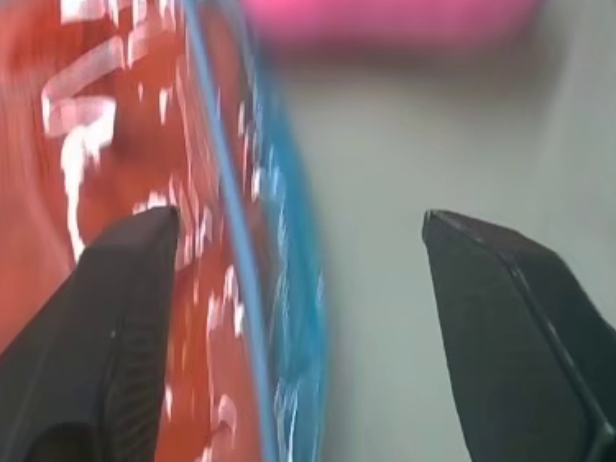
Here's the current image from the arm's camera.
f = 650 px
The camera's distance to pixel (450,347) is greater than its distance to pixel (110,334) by 0.03 m.
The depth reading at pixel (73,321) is 0.07 m.
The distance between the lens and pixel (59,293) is 0.07 m.
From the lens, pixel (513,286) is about 0.07 m away.
